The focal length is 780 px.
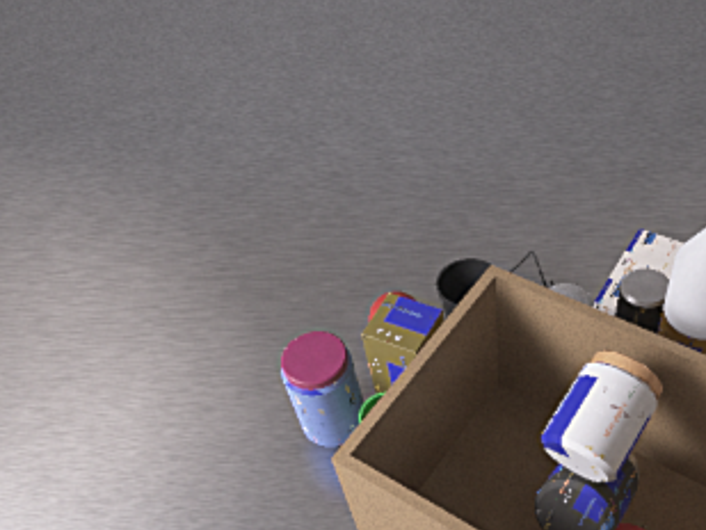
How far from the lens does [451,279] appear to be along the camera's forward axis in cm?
110.2

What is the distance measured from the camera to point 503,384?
40.55 inches

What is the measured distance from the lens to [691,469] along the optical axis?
2.897 feet

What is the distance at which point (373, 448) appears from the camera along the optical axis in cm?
79.4

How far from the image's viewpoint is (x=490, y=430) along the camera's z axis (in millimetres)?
991

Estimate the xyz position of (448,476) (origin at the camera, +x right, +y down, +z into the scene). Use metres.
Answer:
(0.121, 0.267, 0.955)

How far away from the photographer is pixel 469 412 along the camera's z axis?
3.246 ft

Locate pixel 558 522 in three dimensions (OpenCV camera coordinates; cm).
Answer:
(21.7, 27.1, 78.3)

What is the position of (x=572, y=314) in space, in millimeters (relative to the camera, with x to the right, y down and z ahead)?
(241, 54, 840)

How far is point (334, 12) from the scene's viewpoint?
1.775 metres

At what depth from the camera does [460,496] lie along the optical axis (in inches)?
36.72

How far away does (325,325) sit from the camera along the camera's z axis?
1166 millimetres
